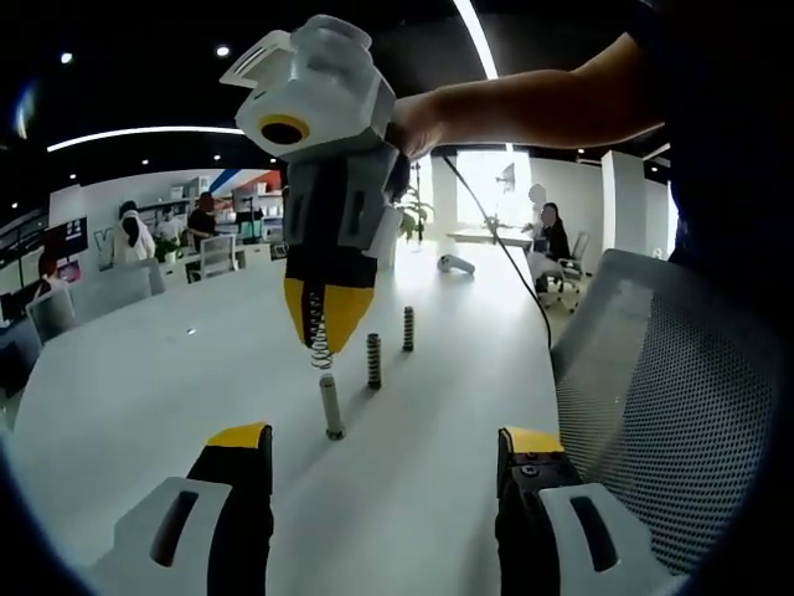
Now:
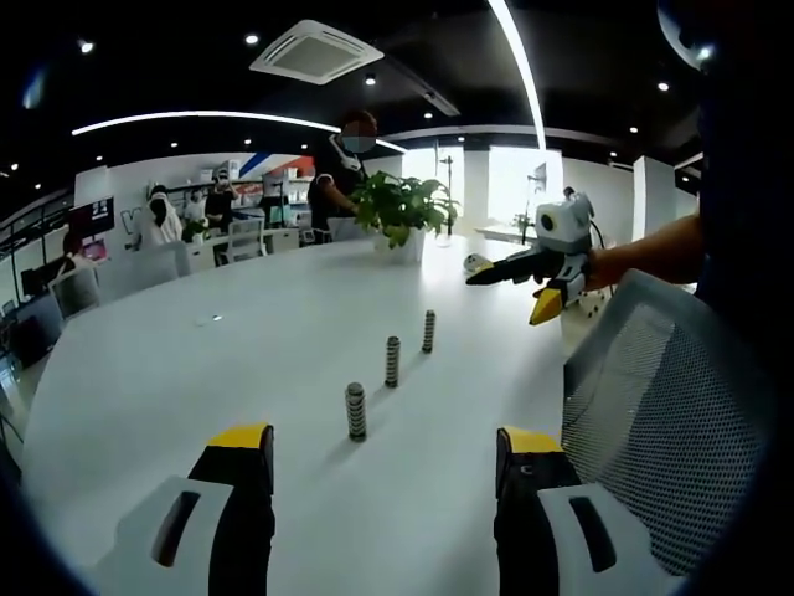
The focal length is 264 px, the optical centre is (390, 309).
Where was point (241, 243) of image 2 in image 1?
[213, 261]
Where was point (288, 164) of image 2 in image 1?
[257, 179]
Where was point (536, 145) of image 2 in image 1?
[503, 148]
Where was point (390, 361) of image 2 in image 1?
[371, 360]
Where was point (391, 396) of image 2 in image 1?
[375, 396]
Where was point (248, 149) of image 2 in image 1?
[218, 165]
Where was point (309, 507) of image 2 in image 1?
[302, 515]
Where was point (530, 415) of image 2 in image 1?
[521, 402]
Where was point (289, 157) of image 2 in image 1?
[258, 171]
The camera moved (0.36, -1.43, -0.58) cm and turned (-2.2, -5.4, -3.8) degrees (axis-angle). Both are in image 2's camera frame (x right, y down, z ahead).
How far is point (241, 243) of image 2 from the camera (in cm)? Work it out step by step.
Match in image 1: (213, 261)
Lens distortion: too large to triangulate
Estimated depth ≈ 265.6 cm
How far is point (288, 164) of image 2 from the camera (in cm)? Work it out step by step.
Match in image 1: (257, 179)
Lens distortion: too large to triangulate
Estimated depth ≈ 472.2 cm
